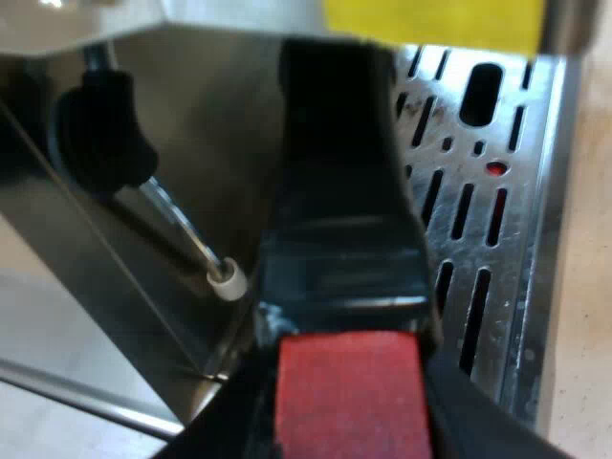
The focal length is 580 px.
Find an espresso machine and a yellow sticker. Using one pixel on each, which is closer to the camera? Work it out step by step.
Espresso machine: pixel (236, 176), depth ~ 22.7 cm
Yellow sticker: pixel (488, 24), depth ~ 6.9 cm
Depths: 6.9 < 22.7
Closer to the camera: yellow sticker
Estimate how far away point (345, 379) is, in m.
0.077
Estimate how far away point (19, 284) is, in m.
0.180
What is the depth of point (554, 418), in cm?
26.1
